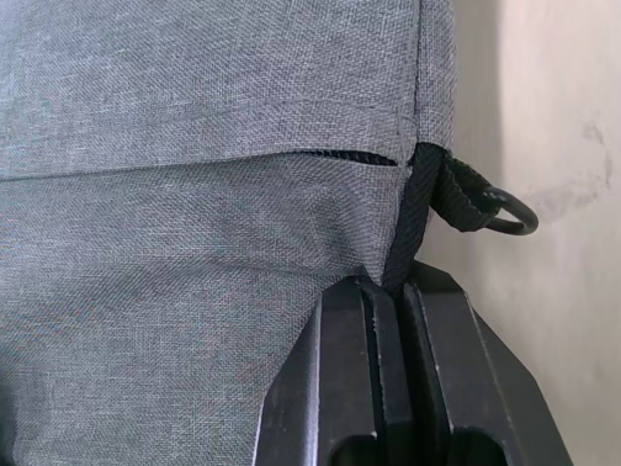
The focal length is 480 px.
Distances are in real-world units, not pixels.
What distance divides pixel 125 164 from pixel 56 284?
1.35 inches

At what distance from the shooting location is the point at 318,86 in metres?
0.09

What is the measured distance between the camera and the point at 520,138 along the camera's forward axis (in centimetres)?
10.9

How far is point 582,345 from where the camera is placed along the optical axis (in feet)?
0.30

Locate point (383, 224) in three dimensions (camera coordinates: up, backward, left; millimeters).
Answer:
(1, -84, -13)

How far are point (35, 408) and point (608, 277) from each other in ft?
0.44

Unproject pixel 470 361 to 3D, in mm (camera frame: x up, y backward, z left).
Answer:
(-17, -63, -21)

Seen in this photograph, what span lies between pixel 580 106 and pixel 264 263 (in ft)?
0.26

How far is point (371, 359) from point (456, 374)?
0.45 inches

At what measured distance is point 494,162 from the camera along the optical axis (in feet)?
0.36

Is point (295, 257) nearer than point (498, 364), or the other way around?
point (498, 364)

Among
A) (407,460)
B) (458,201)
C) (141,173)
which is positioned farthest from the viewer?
(141,173)

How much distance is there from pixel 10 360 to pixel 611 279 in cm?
14.2

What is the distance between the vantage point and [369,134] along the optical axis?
0.09 m

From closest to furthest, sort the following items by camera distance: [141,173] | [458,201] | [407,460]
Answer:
[407,460] → [458,201] → [141,173]

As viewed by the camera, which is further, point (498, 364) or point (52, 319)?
point (52, 319)

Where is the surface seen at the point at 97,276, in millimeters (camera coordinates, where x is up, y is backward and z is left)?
(-10, -114, 49)

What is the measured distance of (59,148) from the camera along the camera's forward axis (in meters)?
0.12

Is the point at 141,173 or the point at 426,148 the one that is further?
the point at 141,173

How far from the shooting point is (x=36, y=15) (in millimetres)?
135

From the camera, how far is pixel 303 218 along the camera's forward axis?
0.10 metres

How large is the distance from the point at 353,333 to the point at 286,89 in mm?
50

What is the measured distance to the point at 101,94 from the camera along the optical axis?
0.12 meters
